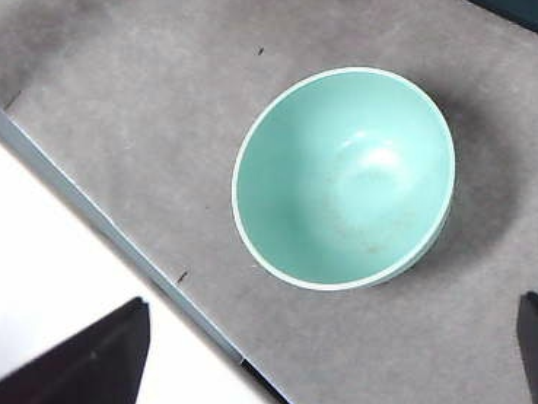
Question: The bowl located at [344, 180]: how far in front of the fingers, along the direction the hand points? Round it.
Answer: 25 cm.

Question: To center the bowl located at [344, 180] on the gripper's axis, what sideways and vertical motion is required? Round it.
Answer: Right 1 cm, down 8 cm.

